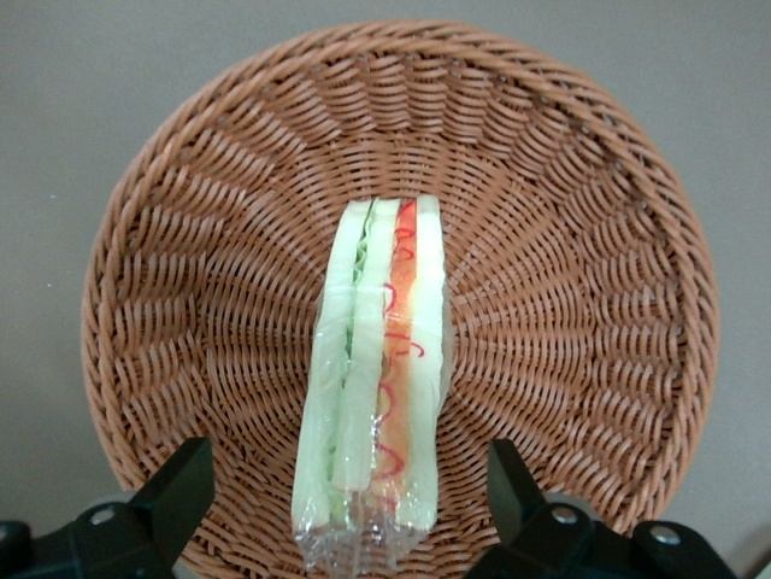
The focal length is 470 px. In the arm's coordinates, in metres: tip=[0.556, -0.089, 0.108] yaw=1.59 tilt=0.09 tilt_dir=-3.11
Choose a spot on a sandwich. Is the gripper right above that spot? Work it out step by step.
Sandwich: at (377, 375)
Going straight down, the gripper lands at: (354, 445)
Error right in the image ≈ 0.008 m
Error up in the image ≈ 0.025 m
Image right, in the arm's axes = (cos(yaw), sin(yaw)) = (cos(1.59), sin(1.59)) = (-0.019, 1.000)
Image up, in the arm's axes = (-sin(yaw), cos(yaw)) = (-1.000, -0.019)
Move = error right × image right + error up × image up = 0.008 × (-0.019, 1.000) + 0.025 × (-1.000, -0.019) = (-0.025, 0.008) m
Goal = tip + move = (0.556, -0.089) + (-0.025, 0.008) = (0.531, -0.081) m
Length of the move = √((-0.025)² + 0.008²) = 0.026 m
Lined up (within 0.02 m)? 0.026 ≥ 0.02, so no
